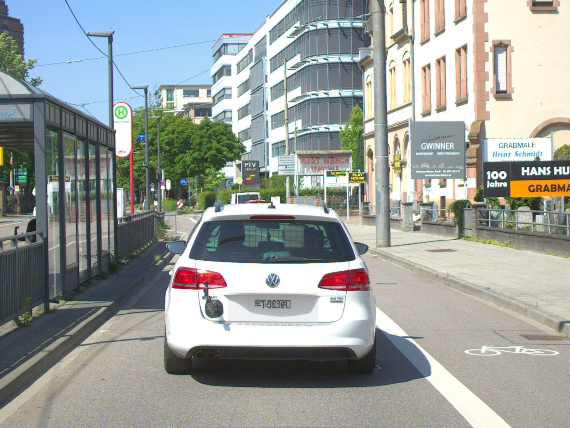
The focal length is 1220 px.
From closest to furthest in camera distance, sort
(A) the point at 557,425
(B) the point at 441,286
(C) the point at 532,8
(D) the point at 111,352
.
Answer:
(A) the point at 557,425 → (D) the point at 111,352 → (B) the point at 441,286 → (C) the point at 532,8

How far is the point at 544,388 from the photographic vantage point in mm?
9796

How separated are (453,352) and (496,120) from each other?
3656 cm

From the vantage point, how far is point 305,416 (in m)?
8.63

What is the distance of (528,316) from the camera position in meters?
15.7

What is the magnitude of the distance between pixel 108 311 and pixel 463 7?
38.4m

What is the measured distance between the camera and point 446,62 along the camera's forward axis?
5424 centimetres

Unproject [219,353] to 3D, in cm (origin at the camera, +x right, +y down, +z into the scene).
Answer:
(-48, 101, 887)

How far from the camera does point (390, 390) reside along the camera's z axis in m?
9.70

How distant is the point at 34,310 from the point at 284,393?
459 centimetres

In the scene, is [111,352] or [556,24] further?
[556,24]

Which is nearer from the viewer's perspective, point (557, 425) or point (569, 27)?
point (557, 425)

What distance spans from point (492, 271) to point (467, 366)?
11587 millimetres

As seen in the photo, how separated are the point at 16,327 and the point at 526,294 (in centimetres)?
773

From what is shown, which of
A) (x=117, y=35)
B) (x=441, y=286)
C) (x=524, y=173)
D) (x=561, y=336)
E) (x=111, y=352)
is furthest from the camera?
(x=524, y=173)

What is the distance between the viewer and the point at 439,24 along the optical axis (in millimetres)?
55900

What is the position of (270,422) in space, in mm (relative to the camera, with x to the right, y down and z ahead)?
(-97, 1401, 8259)

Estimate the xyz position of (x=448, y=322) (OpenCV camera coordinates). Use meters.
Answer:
(1.99, 1.31, 14.86)

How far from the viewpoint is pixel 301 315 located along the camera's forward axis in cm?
906

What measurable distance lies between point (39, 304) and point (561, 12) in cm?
3756

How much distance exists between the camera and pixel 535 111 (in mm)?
47793

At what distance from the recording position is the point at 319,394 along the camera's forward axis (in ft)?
30.9
